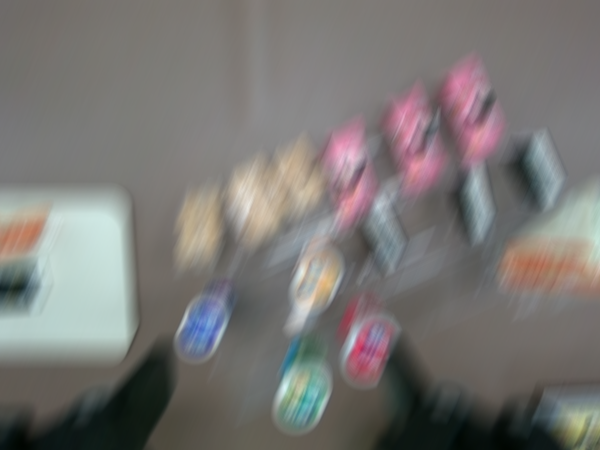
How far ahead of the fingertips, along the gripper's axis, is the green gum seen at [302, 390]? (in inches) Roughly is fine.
For the fingertips to be even with the green gum seen at [302, 390], the arm must advance 8 in.
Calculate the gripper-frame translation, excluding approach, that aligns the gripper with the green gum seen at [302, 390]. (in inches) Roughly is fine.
For the TCP to aim directly at the green gum seen at [302, 390], the required in-plane correction is 0 in to the right and 6 in down.
